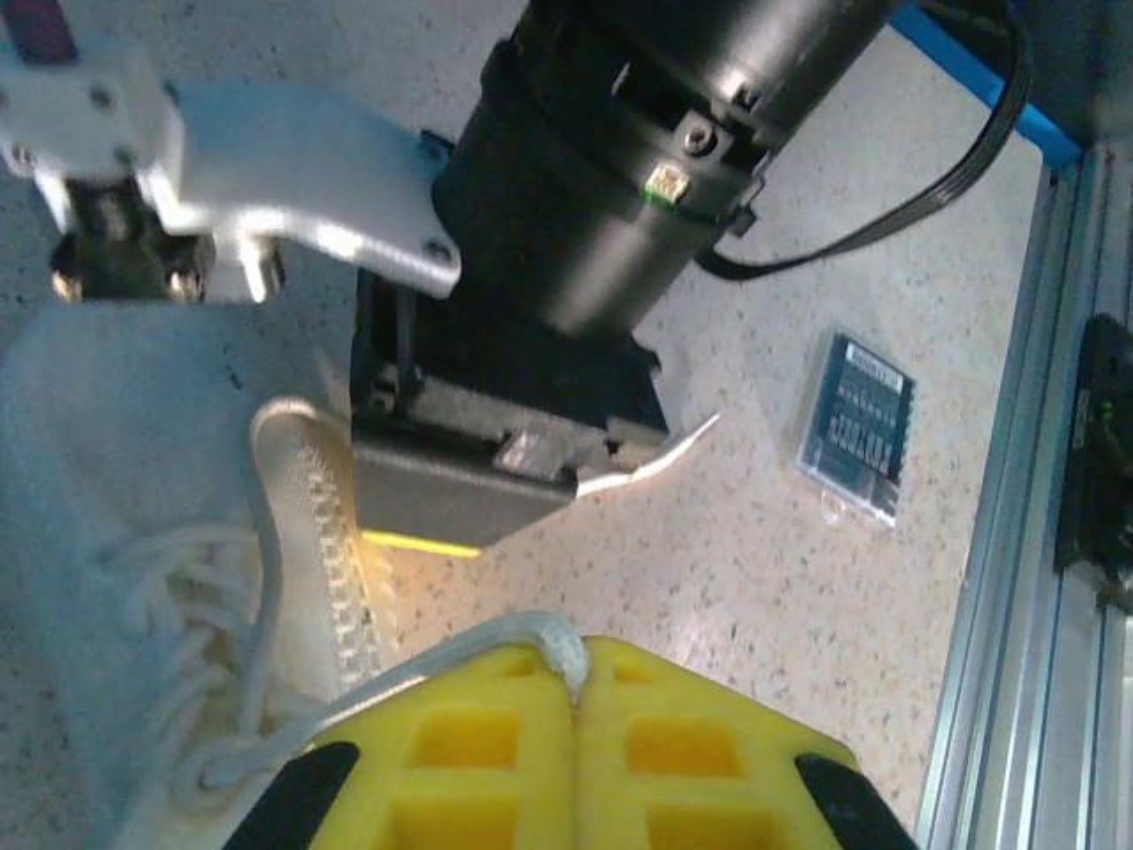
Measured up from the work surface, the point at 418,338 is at 11.6 cm.
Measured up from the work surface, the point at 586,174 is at 14.1 cm.
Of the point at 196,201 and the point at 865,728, the point at 196,201 is higher.
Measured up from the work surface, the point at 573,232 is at 13.1 cm.
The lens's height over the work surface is 22.9 cm.
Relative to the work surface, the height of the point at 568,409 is 11.0 cm.
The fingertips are 13.8 cm off the work surface.
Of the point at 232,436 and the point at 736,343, the point at 232,436 is higher.
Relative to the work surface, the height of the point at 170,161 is 12.4 cm.
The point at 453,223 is 11.7 cm above the work surface.
